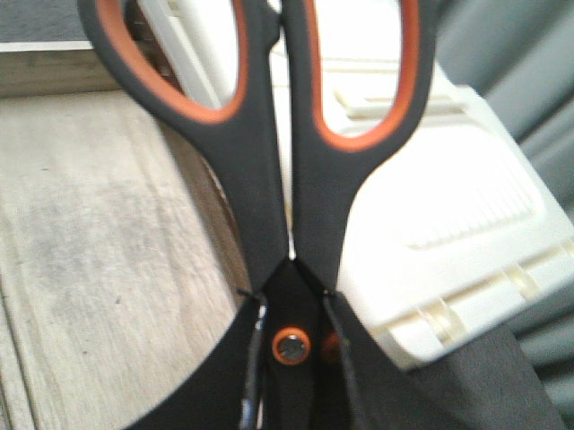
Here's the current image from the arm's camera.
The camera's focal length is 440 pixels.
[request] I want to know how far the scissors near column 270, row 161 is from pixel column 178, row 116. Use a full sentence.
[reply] The scissors near column 270, row 161 and pixel column 178, row 116 are 21 mm apart.
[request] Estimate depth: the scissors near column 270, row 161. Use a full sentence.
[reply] The camera is separated from the scissors near column 270, row 161 by 95 mm.
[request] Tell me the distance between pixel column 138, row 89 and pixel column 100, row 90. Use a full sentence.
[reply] A string stretched from pixel column 138, row 89 to pixel column 100, row 90 would measure 350 mm.
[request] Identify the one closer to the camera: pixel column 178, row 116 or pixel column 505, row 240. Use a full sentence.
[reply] Weighing pixel column 178, row 116 against pixel column 505, row 240 for camera distance, the nearer is pixel column 178, row 116.
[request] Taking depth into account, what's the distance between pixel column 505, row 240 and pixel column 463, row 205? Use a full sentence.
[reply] Pixel column 505, row 240 and pixel column 463, row 205 are 35 mm apart.
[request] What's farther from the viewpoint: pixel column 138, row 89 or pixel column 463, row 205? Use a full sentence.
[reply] Depth comparison of pixel column 138, row 89 and pixel column 463, row 205: the farther is pixel column 463, row 205.
